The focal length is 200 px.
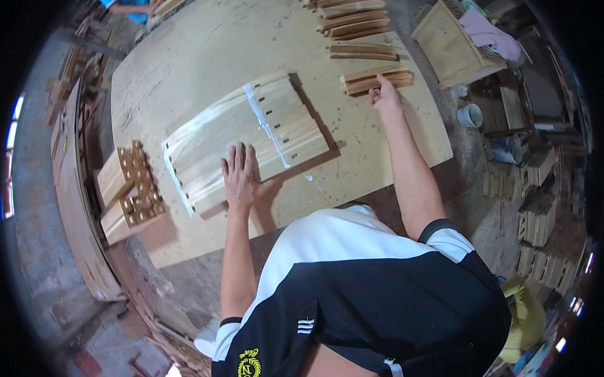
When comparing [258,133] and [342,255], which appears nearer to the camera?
[342,255]

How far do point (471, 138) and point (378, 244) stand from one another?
1811 millimetres

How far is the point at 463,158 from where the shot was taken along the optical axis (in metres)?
1.278

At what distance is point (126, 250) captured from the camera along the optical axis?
1.452 meters

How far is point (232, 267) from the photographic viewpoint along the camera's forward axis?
39.4 centimetres

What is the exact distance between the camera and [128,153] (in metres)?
0.473

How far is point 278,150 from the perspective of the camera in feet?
1.606

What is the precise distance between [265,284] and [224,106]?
0.465 meters

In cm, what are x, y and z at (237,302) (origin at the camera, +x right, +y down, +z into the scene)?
(-13.8, 24.1, 34.9)

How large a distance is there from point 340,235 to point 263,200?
0.937 feet

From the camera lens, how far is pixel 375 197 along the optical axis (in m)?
1.267

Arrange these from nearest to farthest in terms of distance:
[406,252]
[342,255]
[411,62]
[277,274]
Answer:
1. [406,252]
2. [342,255]
3. [277,274]
4. [411,62]

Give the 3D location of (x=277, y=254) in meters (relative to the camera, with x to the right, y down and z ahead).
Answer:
(-0.047, 0.126, 0.355)

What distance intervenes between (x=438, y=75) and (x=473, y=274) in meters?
1.666

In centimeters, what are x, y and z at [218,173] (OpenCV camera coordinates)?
(-23.2, -4.5, 50.6)

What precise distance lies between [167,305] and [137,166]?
78.17 inches

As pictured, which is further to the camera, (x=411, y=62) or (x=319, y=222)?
(x=411, y=62)

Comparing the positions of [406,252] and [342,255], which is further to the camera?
[342,255]

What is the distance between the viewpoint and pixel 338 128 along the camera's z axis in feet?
1.710

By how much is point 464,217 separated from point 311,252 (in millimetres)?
1802

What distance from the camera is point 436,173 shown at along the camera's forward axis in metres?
1.318

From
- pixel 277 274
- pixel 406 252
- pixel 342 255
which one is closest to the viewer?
pixel 406 252

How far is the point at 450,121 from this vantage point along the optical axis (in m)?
1.236
